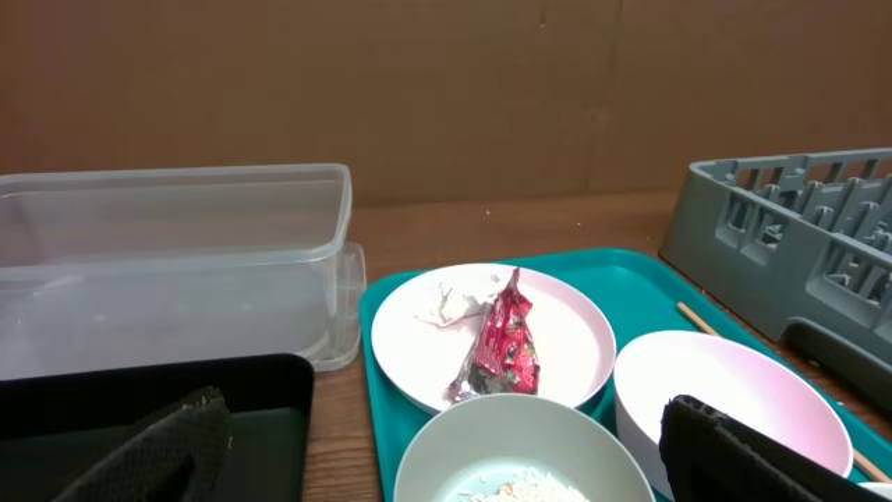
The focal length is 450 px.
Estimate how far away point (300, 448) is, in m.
0.282
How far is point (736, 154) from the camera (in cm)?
66.9
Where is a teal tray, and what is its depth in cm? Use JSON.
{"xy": [636, 290], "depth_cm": 44.2}
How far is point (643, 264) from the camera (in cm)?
46.5
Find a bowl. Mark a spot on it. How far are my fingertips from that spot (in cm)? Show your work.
Where the fingertips would meet: pixel (442, 413), depth ≈ 9.5 cm
Bowl: pixel (503, 434), depth ≈ 26.5 cm
Ahead = object depth - fingertip depth = 26.5 - 9.5 = 17.0 cm
Right of the fingertips ≈ 3.4 cm
Down from the fingertips ≈ 7.3 cm
Straight-line distance = sqrt(ahead^2 + right^2 + down^2) = sqrt(17.0^2 + 3.4^2 + 7.3^2) = 18.8 cm
